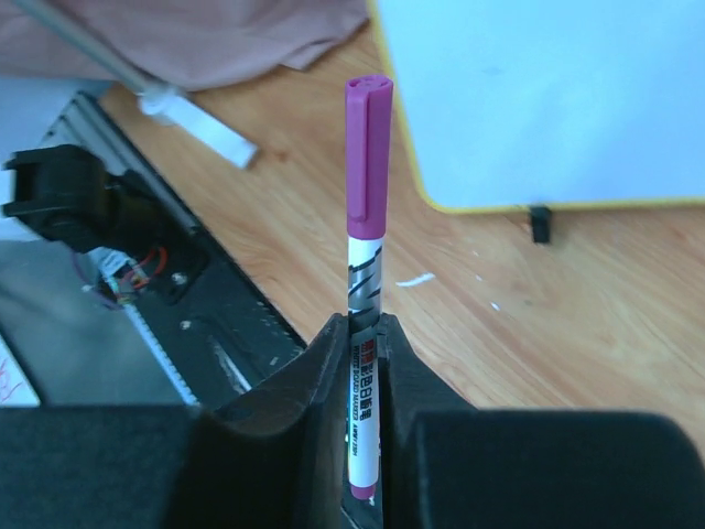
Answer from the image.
Input: For a two-finger grasp, how wide is the purple cap seen at x=367, y=93? Tell me briefly.
Output: Close to 11 mm.
Input: how long the purple cap seen at x=367, y=93 is? Tell me briefly.
Output: I'd guess 41 mm.
Input: Between the whiteboard seen at x=585, y=104 and the purple cap seen at x=367, y=93, which is at greater depth? Tell me briefly.
Output: Probably the whiteboard.
